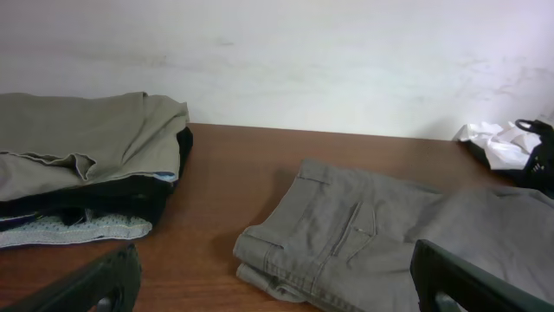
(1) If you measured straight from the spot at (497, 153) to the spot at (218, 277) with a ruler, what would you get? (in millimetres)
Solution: ~623 millimetres
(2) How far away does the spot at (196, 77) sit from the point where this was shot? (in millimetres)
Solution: ~572 millimetres
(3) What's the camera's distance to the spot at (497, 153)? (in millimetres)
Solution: ~591 millimetres
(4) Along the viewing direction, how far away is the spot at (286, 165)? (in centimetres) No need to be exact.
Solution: ~51 centimetres
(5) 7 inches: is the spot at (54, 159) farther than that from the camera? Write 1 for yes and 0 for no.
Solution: 1
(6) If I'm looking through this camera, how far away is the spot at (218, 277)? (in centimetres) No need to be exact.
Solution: ~29 centimetres
